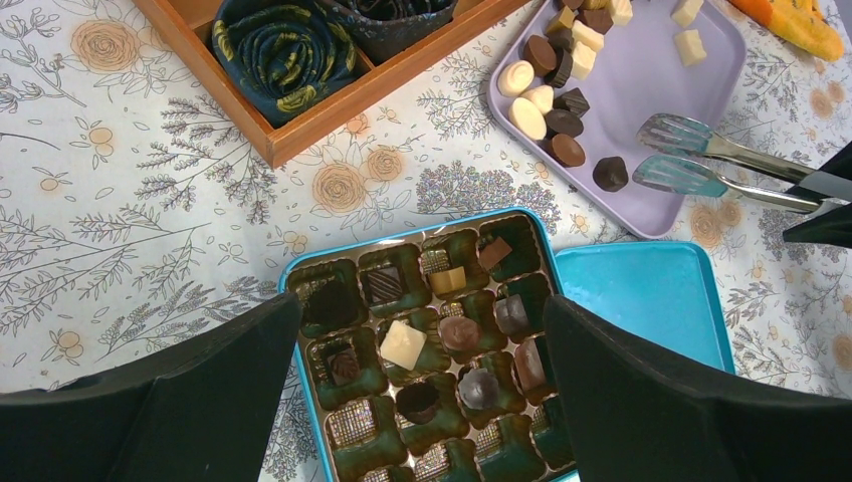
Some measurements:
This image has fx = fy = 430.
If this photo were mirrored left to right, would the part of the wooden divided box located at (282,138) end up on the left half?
no
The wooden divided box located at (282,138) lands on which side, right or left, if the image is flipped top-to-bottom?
left
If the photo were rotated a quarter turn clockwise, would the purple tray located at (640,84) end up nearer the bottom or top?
bottom
